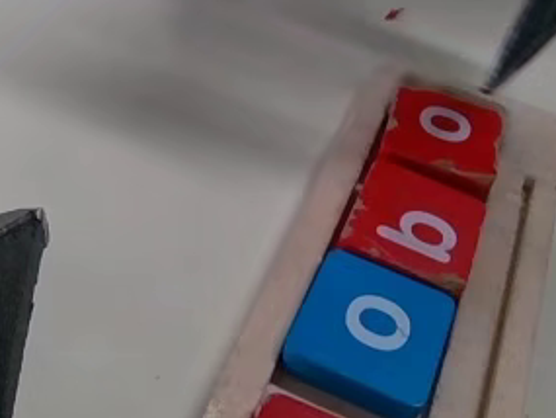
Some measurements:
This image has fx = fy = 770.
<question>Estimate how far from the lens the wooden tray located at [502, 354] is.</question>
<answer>176 millimetres.</answer>
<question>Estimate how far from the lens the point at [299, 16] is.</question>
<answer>257 millimetres.</answer>
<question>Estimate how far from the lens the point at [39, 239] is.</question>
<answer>102 millimetres.</answer>
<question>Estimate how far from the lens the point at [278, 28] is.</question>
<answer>251 millimetres.</answer>
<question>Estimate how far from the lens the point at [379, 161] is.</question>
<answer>208 millimetres.</answer>
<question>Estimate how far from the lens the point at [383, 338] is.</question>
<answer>169 millimetres.</answer>
